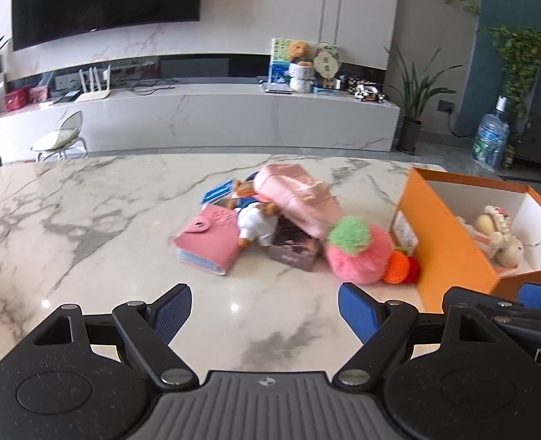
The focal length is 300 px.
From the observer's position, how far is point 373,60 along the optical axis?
5.511ft

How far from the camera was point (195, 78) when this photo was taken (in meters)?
1.607

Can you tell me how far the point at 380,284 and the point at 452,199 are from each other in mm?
188

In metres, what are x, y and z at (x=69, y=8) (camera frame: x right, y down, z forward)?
(-1.110, -1.169, 1.078)

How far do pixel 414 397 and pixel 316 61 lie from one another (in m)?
1.806

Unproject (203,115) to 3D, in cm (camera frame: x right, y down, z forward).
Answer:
(-35.4, -55.3, 151.2)

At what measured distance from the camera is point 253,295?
33.8 centimetres

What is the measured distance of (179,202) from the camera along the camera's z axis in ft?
1.538

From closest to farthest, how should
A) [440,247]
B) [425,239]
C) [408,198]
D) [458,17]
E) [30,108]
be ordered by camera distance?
[440,247] < [425,239] < [408,198] < [30,108] < [458,17]

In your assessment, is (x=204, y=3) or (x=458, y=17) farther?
(x=458, y=17)

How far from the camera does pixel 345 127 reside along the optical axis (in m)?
1.673

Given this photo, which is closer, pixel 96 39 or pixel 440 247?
pixel 440 247

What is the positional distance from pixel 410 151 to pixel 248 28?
1292mm

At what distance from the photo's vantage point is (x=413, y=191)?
1.242 ft

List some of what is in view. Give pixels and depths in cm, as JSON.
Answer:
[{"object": "pink wallet", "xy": [210, 240], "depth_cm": 37.4}]

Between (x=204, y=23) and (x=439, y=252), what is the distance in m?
1.688

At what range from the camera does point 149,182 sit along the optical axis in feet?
1.678

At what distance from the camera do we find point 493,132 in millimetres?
1758
